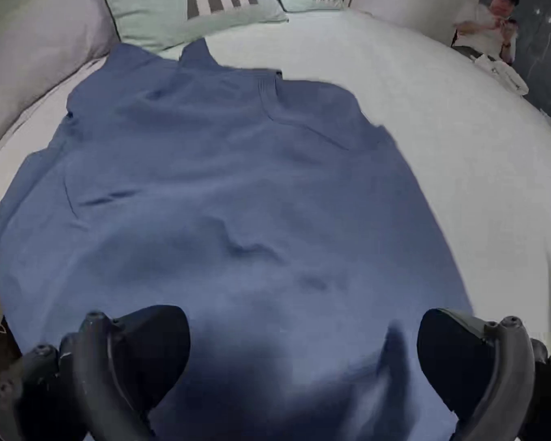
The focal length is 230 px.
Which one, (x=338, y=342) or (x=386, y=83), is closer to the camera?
(x=338, y=342)

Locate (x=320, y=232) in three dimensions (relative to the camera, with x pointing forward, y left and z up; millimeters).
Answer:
(148, -29, -8)

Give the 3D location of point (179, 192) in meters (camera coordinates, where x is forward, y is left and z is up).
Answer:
(0.159, 0.069, 0.019)

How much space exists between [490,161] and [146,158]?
0.39m

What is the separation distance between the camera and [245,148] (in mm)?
186

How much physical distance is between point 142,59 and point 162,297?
351mm

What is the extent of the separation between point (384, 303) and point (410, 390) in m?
0.06

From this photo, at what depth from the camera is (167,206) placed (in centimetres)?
15.3

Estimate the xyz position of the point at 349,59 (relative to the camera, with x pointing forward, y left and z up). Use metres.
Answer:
(0.313, -0.119, 0.274)

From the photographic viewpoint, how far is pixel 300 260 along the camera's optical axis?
138 millimetres

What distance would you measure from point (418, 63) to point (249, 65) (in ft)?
1.30

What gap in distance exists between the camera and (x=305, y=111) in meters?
0.22

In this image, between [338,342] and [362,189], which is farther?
[362,189]

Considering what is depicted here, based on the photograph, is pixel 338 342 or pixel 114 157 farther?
pixel 114 157

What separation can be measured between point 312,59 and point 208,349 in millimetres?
379

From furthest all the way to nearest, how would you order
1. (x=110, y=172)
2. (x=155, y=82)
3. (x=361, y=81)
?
(x=361, y=81), (x=155, y=82), (x=110, y=172)

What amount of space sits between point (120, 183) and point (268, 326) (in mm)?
151

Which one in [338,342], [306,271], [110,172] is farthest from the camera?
[110,172]

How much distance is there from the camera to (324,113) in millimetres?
218

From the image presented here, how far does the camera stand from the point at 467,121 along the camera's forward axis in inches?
9.83

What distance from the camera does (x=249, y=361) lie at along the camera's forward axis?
0.355ft

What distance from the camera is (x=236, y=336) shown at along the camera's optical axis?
0.12 meters

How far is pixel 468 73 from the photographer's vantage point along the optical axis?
0.44m
